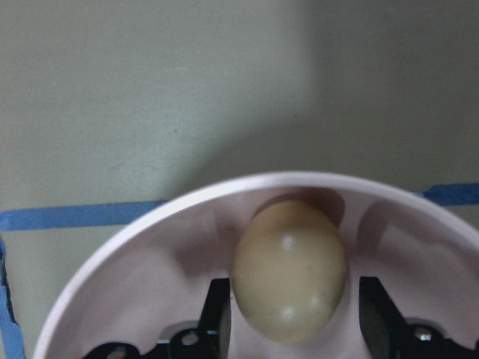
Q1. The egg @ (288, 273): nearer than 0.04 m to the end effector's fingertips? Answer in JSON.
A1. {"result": true}

